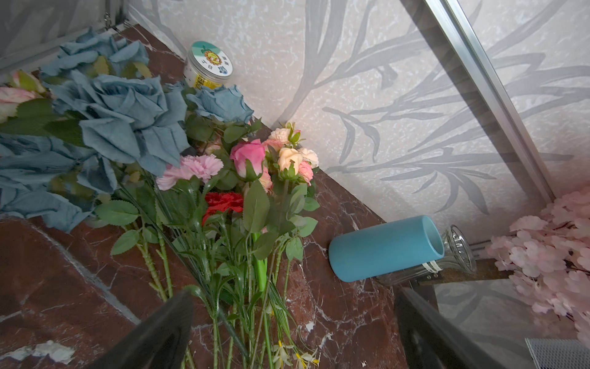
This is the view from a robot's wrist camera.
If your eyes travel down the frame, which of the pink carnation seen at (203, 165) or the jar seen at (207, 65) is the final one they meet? the pink carnation
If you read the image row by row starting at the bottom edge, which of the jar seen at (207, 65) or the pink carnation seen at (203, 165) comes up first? the pink carnation
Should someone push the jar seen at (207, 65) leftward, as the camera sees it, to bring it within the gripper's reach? no
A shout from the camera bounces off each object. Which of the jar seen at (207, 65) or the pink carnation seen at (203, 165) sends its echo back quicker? the pink carnation
